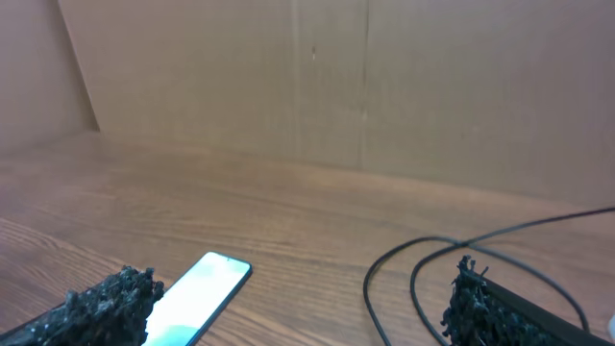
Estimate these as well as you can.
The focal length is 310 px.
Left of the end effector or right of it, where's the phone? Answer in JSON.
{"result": "left"}
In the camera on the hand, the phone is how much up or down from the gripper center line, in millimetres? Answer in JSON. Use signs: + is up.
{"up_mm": -211}
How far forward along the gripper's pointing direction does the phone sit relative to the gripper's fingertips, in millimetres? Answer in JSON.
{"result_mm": 209}
